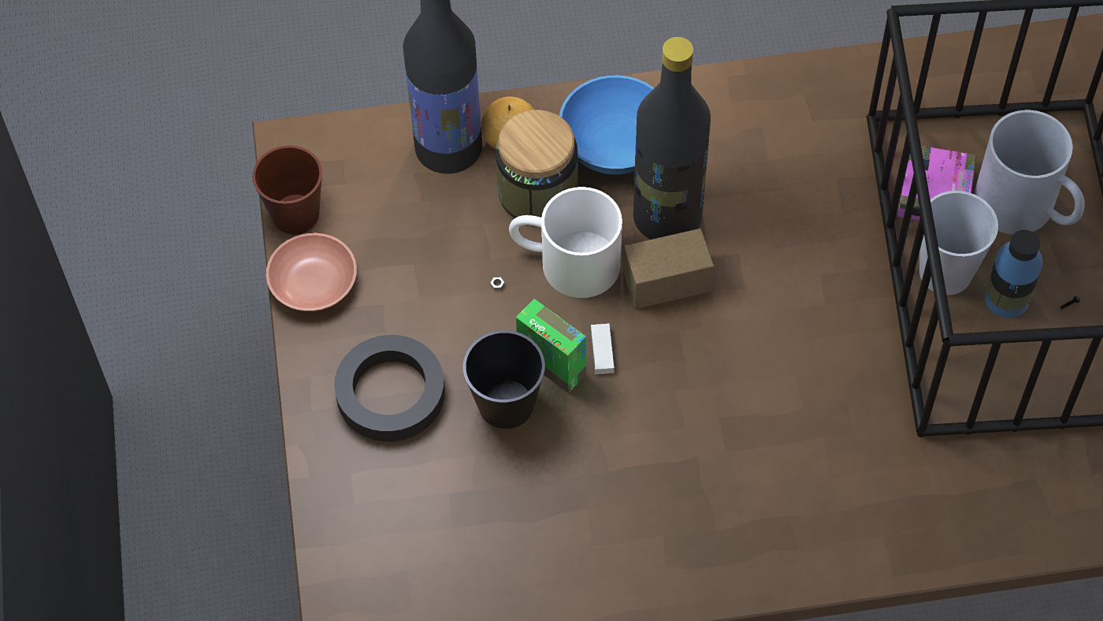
estimated depth of the cup at (504, 377) ... 7.6 feet
the box at (555, 344) depth from viewpoint ... 7.4 feet
est. distance the mug at (1031, 155) to the cup at (504, 377) ... 2.1 feet
the jar at (535, 161) depth (from camera) ... 7.7 feet
pixel (973, 45) depth estimate ... 7.8 feet
the mug at (1031, 155) depth estimate ... 7.9 feet
camera range to pixel (434, 42) ... 7.5 feet
